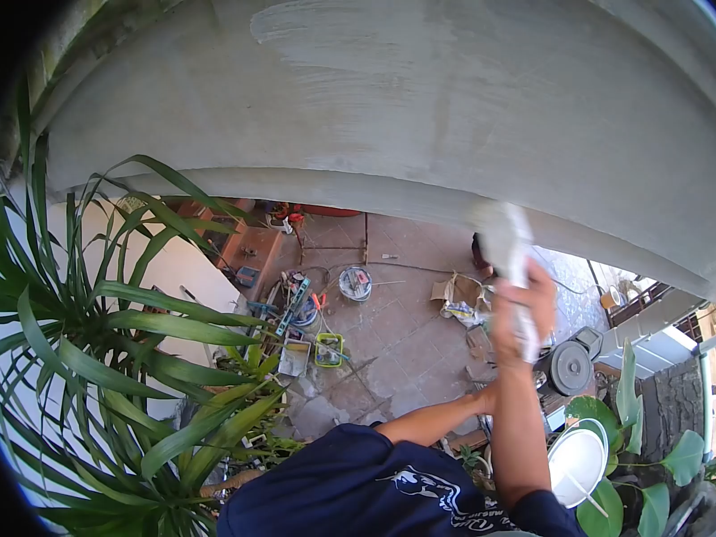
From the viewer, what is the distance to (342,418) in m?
2.162

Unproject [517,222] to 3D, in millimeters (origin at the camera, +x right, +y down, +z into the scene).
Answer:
(168, -51, 254)

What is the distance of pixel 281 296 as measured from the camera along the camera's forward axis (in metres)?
2.610

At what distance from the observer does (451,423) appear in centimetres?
41.4

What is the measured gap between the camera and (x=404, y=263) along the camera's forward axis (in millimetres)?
2910

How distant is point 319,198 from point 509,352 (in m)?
0.312

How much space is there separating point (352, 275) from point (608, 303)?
327.4cm

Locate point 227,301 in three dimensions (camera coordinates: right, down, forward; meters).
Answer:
(-1.161, 0.277, 2.223)

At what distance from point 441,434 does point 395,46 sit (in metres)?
0.537

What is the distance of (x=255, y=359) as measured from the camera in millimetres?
1677

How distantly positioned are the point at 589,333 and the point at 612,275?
7.645ft

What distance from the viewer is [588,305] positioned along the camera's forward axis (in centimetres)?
245.9

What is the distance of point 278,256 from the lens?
292.3 centimetres

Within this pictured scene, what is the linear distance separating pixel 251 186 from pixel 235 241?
8.893ft

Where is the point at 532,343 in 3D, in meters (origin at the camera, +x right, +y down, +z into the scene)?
(0.182, 0.079, 0.238)

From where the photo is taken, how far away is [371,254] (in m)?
2.909

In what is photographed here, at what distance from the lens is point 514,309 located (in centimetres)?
24.9

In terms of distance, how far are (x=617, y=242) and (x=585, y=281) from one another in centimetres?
355.3
